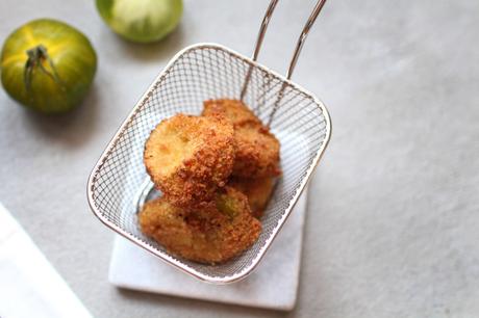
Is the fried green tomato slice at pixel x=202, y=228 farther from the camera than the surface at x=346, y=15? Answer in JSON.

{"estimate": false}

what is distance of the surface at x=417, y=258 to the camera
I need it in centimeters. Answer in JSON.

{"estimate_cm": 57.3}

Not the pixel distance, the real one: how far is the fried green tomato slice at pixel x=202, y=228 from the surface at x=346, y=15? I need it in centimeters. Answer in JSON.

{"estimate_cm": 20.5}

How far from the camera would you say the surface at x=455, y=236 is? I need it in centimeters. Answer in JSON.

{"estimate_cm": 58.1}

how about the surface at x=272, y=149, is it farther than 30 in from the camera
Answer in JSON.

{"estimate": false}

